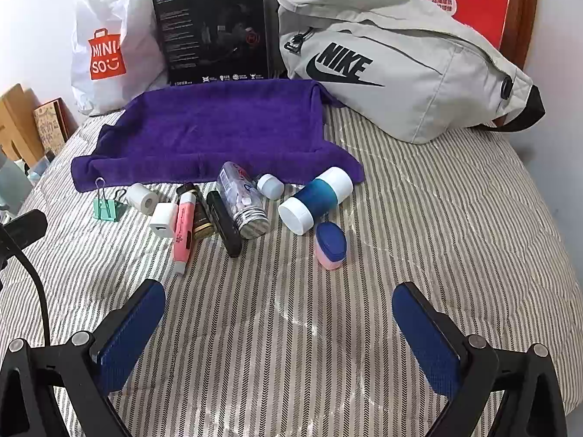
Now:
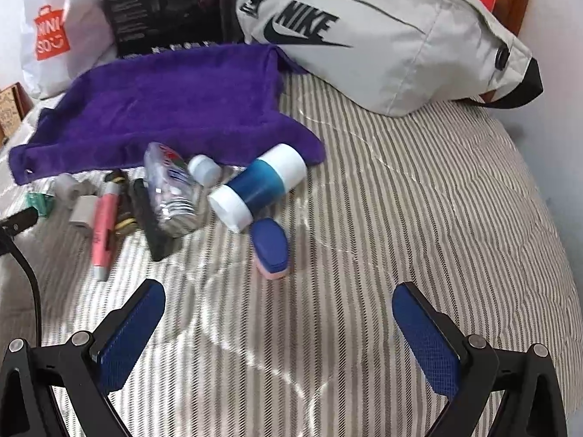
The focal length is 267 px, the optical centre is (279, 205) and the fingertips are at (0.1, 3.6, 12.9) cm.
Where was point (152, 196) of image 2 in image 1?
[228, 205]
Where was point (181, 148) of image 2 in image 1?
[250, 167]
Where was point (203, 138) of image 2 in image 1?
[269, 160]
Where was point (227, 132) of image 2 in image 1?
[287, 156]
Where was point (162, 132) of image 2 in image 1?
[224, 153]
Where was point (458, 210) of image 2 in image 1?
[471, 220]
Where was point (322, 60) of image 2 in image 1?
[358, 96]
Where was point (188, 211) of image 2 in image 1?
[263, 217]
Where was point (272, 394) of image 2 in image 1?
[331, 360]
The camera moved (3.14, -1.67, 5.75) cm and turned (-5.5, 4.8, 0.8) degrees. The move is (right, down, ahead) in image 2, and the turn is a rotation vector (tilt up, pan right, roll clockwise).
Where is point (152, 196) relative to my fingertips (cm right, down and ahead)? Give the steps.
In image 1: (228, 205)
Lens distortion: too large to triangulate
Estimated depth ≈ 19.5 cm
Right of the camera ≈ -10.1 cm
Down from the camera ≈ -0.7 cm
Offset = (right, down, depth) - fingertips = (-10.1, -0.7, 19.5) - (0.1, 3.6, 12.9) = (-10.2, -4.3, 6.6) cm
Would closing now pinch that exact spot? no
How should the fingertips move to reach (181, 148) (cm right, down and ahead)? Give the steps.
In image 1: (250, 167)
Lens distortion: too large to triangulate
Estimated depth ≈ 22.5 cm
Right of the camera ≈ -8.8 cm
Down from the camera ≈ -5.2 cm
Offset = (right, down, depth) - fingertips = (-8.8, -5.2, 22.5) - (0.1, 3.6, 12.9) = (-8.9, -8.8, 9.6) cm
Would closing now pinch that exact spot? no
